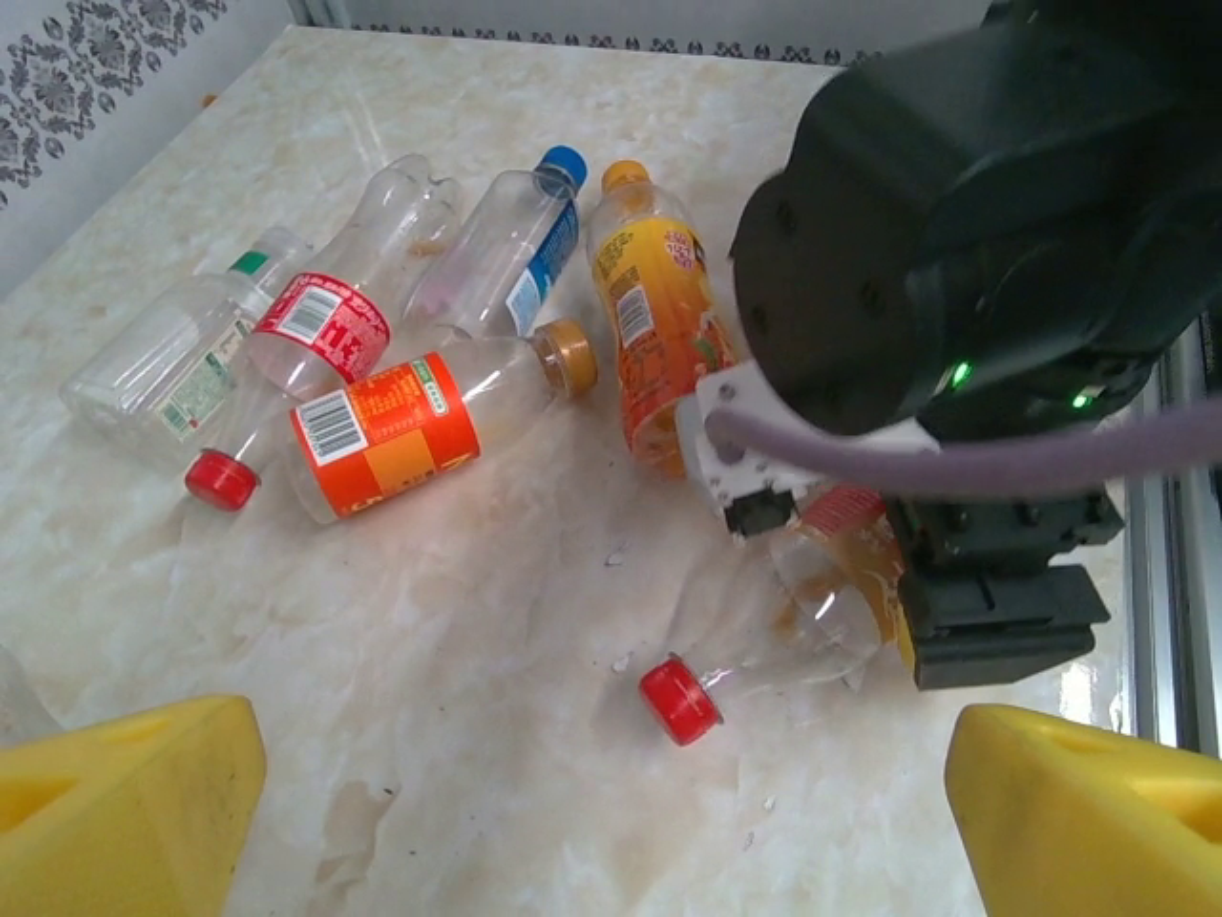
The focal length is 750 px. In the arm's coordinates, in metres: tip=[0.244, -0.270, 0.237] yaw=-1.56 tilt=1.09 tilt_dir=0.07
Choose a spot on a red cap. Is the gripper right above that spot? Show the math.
Red cap: at (684, 711)
Going straight down, the gripper lands at: (671, 916)
Gap right in the picture ≈ 0.009 m
Gap up in the picture ≈ 0.062 m
Picture right, in the arm's axes = (cos(yaw), sin(yaw)) = (cos(-1.56), sin(-1.56)) = (0.011, -1.000)
Picture up, in the arm's axes = (-sin(yaw), cos(yaw)) = (1.000, 0.011)
Move = gap right * picture right + gap up * picture up = 0.009 * (0.011, -1.000) + 0.062 * (1.000, 0.011) = (0.062, -0.008) m
Goal = tip + move = (0.244, -0.270) + (0.062, -0.008) = (0.306, -0.278) m
Distance to move = sqrt(0.062^2 + (-0.008)^2) = 0.063 m
Lined up (within 0.02 m)? 0.063 >= 0.02, so no
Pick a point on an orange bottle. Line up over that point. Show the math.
Orange bottle: at (642, 247)
Going straight down, the gripper lands at: (671, 916)
Gap right in the picture ≈ 0.003 m
Gap up in the picture ≈ 0.290 m
Picture right, in the arm's axes = (cos(yaw), sin(yaw)) = (cos(-1.56), sin(-1.56)) = (0.011, -1.000)
Picture up, in the arm's axes = (-sin(yaw), cos(yaw)) = (1.000, 0.011)
Move = gap right * picture right + gap up * picture up = 0.003 * (0.011, -1.000) + 0.290 * (1.000, 0.011) = (0.290, 0.000) m
Goal = tip + move = (0.244, -0.270) + (0.290, 0.000) = (0.534, -0.270) m
Distance to move = sqrt(0.290^2 + 0.000^2) = 0.290 m
Lined up already (within 0.02 m)? 0.290 >= 0.02, so no
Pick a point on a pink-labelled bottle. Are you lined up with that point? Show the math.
Pink-labelled bottle: at (319, 339)
Going straight down, the gripper lands at: (671, 916)
Gap right in the picture ≈ -0.165 m
Gap up in the picture ≈ 0.251 m
Picture right, in the arm's axes = (cos(yaw), sin(yaw)) = (cos(-1.56), sin(-1.56)) = (0.011, -1.000)
Picture up, in the arm's axes = (-sin(yaw), cos(yaw)) = (1.000, 0.011)
Move = gap right * picture right + gap up * picture up = -0.165 * (0.011, -1.000) + 0.251 * (1.000, 0.011) = (0.249, 0.168) m
Goal = tip + move = (0.244, -0.270) + (0.249, 0.168) = (0.493, -0.102) m
Distance to move = sqrt(0.249^2 + 0.168^2) = 0.300 m
Lined up (within 0.02 m)? 0.300 >= 0.02, so no
